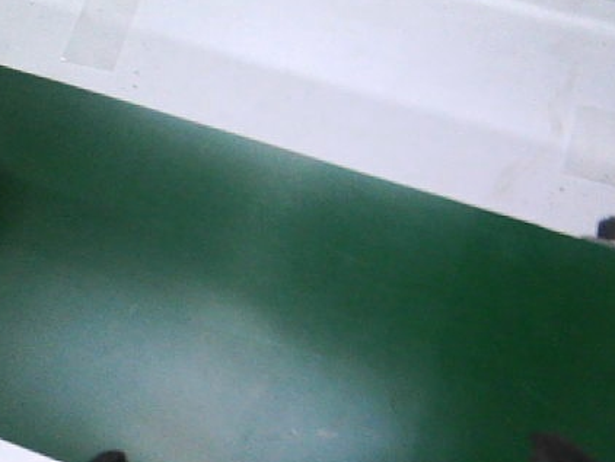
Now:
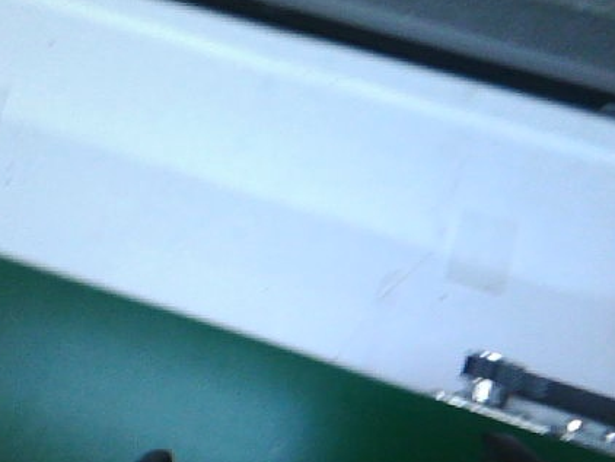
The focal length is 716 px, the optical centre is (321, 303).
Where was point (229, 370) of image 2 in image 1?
[374, 217]
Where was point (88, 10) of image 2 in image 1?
out of view
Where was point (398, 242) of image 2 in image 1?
[515, 136]
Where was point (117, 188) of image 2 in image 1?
[240, 89]
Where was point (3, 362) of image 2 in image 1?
[155, 209]
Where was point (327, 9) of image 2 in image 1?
out of view
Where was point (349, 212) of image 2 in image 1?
[465, 109]
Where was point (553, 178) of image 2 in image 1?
out of view
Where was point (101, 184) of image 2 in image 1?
[224, 85]
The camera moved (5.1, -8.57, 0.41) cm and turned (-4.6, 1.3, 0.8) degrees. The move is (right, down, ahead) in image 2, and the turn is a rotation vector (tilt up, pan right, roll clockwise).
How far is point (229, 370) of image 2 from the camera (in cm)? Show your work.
In image 1: (374, 217)
Lens distortion: small
Without the rotation = (374, 217) rotated by (4.6, -1.3, -0.8) degrees = (357, 158)
Disparity in y = 158 − 370 = -212 px
Pixels from centre = 158 − 303 = -145 px
Depth = (focal length × move down − pixels from centre × move ahead) ÷ disparity = (716 × (-8.57) − (-145) × 0.41) ÷ (-212) = (-6136.12 − (-59.45)) ÷ (-212) = -6076.67 ÷ (-212) = 28.7 cm
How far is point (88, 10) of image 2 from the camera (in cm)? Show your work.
In image 1: out of view, so can't triangulate
Depth ≈ 39.2 cm
